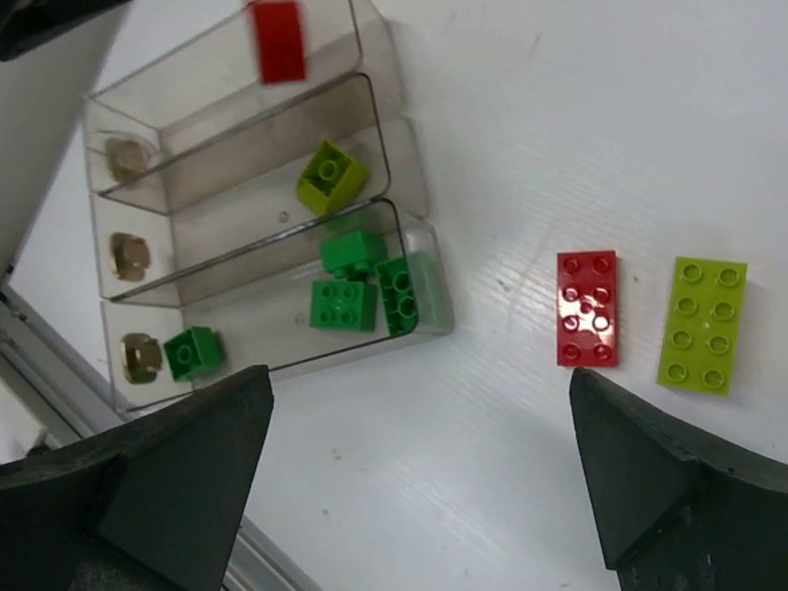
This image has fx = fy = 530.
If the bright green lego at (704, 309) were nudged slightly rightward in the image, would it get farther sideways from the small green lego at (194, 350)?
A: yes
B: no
A
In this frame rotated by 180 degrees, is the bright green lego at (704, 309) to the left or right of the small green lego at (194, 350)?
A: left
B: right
A
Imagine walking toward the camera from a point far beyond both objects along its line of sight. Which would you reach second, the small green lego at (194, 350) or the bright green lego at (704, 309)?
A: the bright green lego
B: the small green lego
A
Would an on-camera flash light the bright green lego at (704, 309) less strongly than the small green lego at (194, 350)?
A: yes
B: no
B
